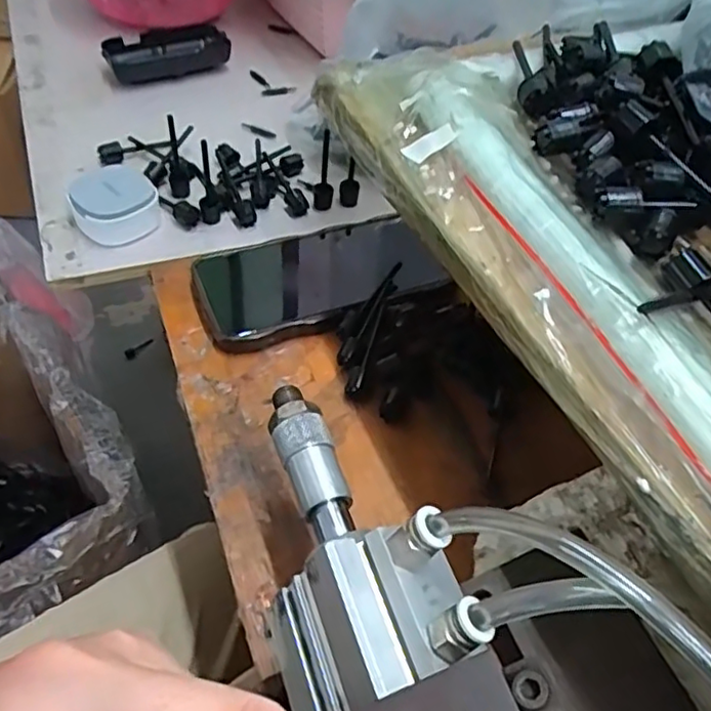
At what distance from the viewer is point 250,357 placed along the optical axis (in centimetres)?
38.4

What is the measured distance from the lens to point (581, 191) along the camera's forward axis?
26.1 centimetres

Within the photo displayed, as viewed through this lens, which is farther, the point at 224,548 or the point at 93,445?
the point at 93,445

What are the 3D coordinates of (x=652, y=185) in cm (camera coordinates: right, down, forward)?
(11.3, -6.5, 24.7)

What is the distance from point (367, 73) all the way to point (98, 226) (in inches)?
8.28

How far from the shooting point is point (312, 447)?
0.266m

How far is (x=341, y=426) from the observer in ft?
1.175

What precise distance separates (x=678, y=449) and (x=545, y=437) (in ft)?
0.521

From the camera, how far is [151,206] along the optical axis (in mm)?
436

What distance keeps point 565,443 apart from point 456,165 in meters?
0.158

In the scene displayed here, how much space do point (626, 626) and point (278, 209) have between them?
35.6cm

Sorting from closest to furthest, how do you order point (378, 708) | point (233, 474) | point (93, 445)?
1. point (378, 708)
2. point (233, 474)
3. point (93, 445)

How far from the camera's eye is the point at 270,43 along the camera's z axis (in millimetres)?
630

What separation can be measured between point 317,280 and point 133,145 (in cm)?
18.2

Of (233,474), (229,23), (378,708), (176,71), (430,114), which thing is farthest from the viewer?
(229,23)

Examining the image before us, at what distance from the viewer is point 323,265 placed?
561mm

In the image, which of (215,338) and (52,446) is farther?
(52,446)

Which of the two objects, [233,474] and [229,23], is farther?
[229,23]

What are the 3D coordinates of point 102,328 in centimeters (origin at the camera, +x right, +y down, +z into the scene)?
(-50.9, -5.5, 130.0)

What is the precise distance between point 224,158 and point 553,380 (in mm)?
365

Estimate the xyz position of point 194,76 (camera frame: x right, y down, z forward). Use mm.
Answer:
(-146, -252, 582)

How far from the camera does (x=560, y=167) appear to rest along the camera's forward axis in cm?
28.1

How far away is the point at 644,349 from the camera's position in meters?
0.205
